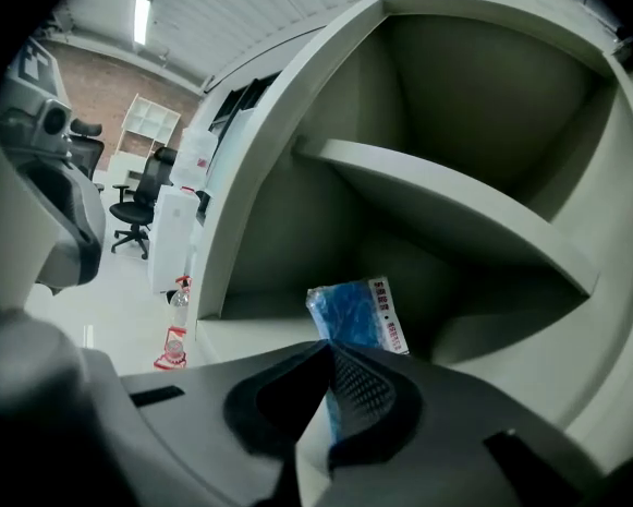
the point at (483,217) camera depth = 7.5 cm
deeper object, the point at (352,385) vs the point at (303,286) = the point at (303,286)
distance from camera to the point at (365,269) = 46.4 cm
